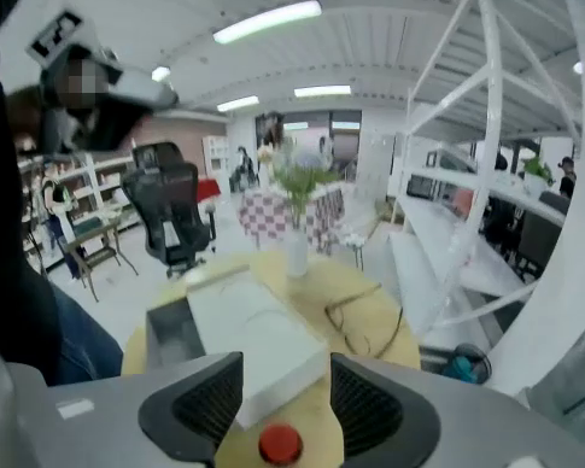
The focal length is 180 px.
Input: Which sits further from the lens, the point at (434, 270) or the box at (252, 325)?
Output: the point at (434, 270)
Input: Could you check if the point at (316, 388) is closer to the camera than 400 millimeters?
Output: yes
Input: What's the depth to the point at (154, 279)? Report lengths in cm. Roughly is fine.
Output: 161 centimeters
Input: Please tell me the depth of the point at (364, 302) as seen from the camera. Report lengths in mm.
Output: 376 millimeters
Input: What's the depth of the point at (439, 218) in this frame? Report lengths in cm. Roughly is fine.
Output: 148 centimeters
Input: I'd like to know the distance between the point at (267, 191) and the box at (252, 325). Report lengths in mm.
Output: 1307 millimeters
